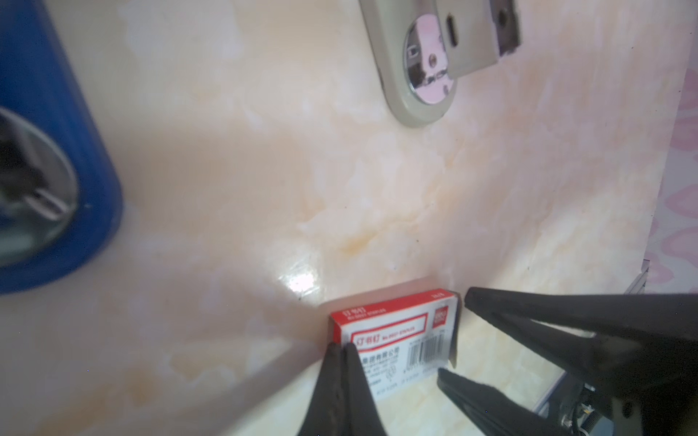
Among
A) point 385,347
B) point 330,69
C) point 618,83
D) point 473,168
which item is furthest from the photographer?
point 618,83

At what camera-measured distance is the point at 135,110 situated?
0.196 ft

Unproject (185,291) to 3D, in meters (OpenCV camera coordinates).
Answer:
(-0.045, 0.020, 0.072)

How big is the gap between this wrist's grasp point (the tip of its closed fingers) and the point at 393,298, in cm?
3.9

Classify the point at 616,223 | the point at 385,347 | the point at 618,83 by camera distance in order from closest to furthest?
the point at 385,347, the point at 618,83, the point at 616,223

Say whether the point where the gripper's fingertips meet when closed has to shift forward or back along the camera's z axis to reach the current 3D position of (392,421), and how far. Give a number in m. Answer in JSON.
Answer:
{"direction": "forward", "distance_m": 0.040}

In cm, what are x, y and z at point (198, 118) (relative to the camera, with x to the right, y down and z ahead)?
(-3.8, -2.5, 6.7)

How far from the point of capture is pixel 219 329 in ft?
0.258

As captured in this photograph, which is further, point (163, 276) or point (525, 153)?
point (525, 153)

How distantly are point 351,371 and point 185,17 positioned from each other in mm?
103

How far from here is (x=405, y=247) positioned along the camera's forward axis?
116mm

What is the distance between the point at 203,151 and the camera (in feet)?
0.224

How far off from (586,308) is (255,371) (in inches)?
5.28

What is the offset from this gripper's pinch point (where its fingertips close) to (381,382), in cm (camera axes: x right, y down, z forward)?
(1.9, 1.7, 1.4)

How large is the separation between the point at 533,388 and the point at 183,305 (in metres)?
0.325

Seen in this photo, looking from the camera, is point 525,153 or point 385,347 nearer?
point 385,347

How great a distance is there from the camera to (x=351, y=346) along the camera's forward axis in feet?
0.293

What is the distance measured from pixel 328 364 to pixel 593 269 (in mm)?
359

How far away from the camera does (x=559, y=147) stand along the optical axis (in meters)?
0.183

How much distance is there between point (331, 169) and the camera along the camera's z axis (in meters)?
0.089

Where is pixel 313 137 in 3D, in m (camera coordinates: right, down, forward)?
(-0.009, -0.026, 0.084)

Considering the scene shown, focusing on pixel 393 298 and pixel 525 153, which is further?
pixel 525 153

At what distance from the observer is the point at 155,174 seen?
0.064m

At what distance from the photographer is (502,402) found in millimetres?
93

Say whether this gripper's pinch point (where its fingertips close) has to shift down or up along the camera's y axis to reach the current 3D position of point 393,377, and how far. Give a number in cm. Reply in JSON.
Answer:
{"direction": "down", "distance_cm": 1.8}

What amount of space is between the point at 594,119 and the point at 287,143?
27.4cm

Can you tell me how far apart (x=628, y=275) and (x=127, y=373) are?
609 millimetres
